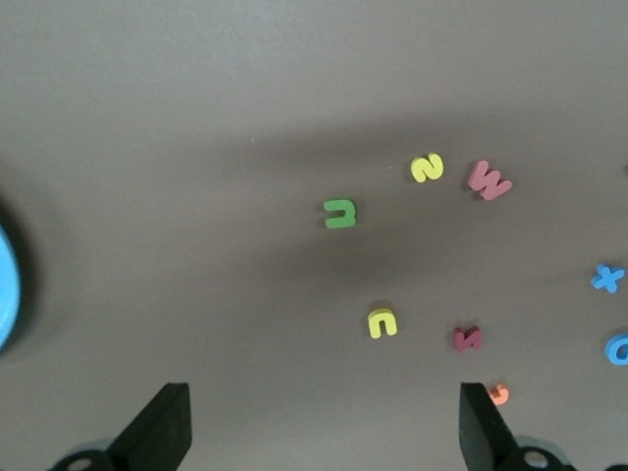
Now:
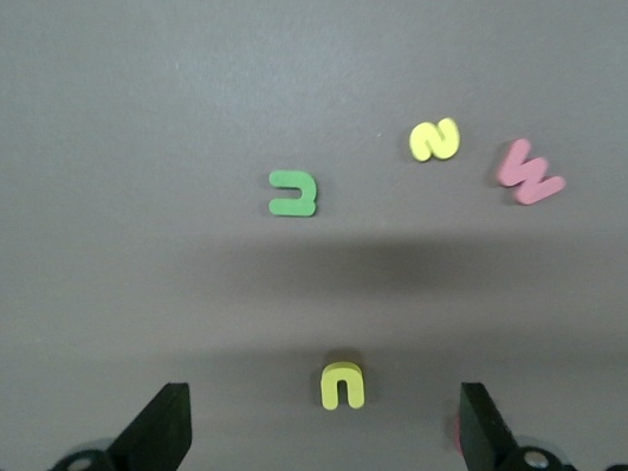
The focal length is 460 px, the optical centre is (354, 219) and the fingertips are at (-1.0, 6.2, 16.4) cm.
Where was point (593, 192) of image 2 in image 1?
[530, 186]
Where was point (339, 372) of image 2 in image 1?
[379, 315]
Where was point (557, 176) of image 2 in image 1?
[507, 181]
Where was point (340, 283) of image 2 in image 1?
[375, 262]
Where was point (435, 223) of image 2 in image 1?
[431, 218]
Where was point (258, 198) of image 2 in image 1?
[316, 217]
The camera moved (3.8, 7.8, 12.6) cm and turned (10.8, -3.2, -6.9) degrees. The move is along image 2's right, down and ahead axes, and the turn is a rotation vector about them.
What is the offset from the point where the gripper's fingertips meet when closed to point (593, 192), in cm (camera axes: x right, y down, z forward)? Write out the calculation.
In image 1: (530, 186)
Lens distortion: small
With the camera's turn undone = (530, 186) rotated by (-10.8, 3.2, 6.9) degrees = (559, 297)
Shift in y = 297 - 192 = 105 px
Pixels from centre = 297 - 219 = 78 px
Depth = (focal length · move down - pixels from centre · move ahead) / shift = (460 · 7.8 - 78 · 12.6) / 105 = (3588 - 982.8) / 105 = 2605.2 / 105 = 24.8 cm
Right of the camera = (x - centre x) · depth / focal length = (593 - 354) · 24.8 / 460 = 12.9 cm
Down from the camera = (y - centre y) · depth / focal length = (192 - 219) · 24.8 / 460 = -1.5 cm
From the fingertips = (right, down, depth) - fingertips = (12.9, -1.5, 24.8) - (-1.0, 6.2, 16.4) = (13.9, -7.7, 8.4) cm
Between the fingers? no
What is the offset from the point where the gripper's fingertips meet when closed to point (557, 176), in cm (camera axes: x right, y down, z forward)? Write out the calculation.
In image 1: (507, 181)
Lens distortion: small
With the camera's turn undone = (507, 181) rotated by (-10.8, 3.2, 6.9) degrees = (535, 289)
Shift in y = 289 - 176 = 113 px
Pixels from centre = 289 - 219 = 70 px
Depth = (focal length · move down - pixels from centre · move ahead) / shift = (460 · 7.8 - 70 · 12.6) / 113 = (3588 - 882) / 113 = 2706 / 113 = 23.9 cm
Right of the camera = (x - centre x) · depth / focal length = (557 - 354) · 23.9 / 460 = 10.5 cm
Down from the camera = (y - centre y) · depth / focal length = (176 - 219) · 23.9 / 460 = -2.2 cm
From the fingertips = (right, down, depth) - fingertips = (10.5, -2.2, 23.9) - (-1.0, 6.2, 16.4) = (11.5, -8.4, 7.5) cm
Between the fingers? no
